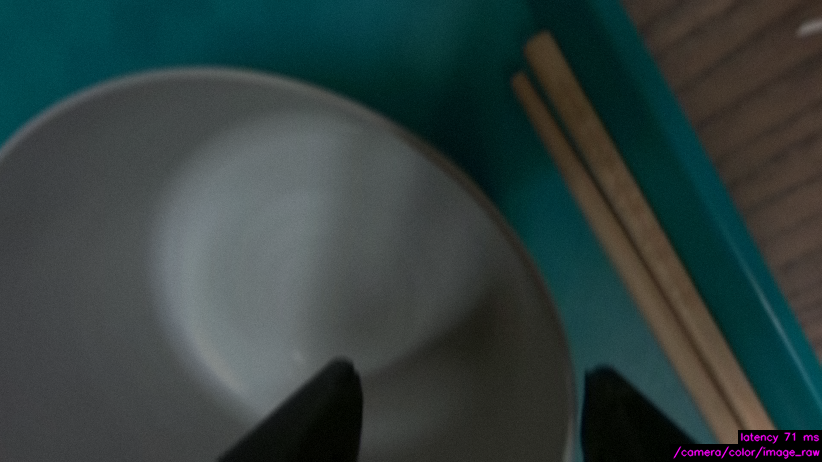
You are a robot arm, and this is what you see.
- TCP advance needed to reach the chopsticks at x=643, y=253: 4.0cm
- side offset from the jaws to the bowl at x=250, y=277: 5.6cm to the left
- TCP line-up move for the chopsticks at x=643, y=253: 4.1cm to the right / 0.2cm up
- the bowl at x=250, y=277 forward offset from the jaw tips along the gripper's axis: 4.6cm
